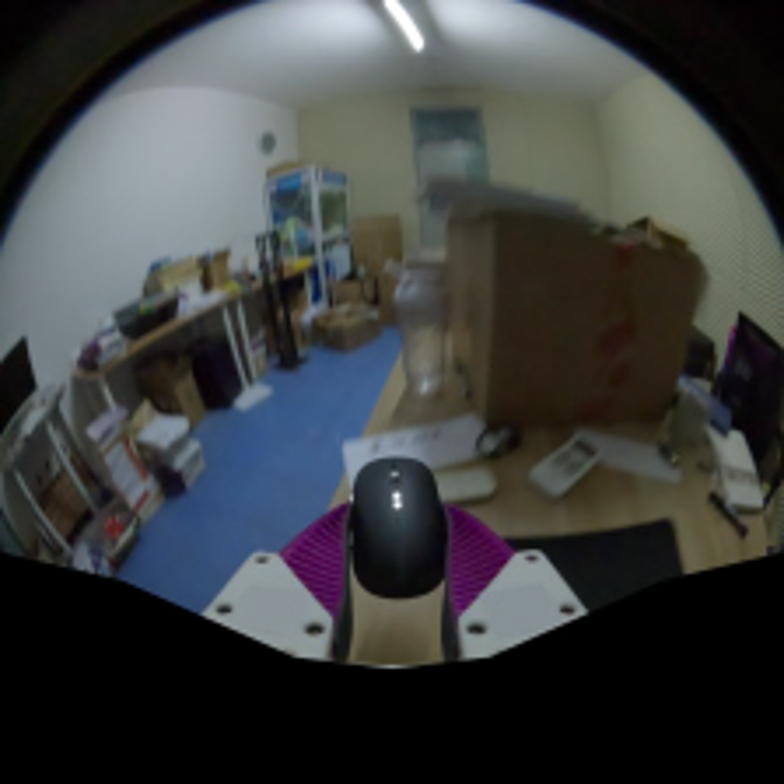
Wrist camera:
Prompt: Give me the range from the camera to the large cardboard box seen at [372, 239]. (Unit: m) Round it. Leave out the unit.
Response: 2.93

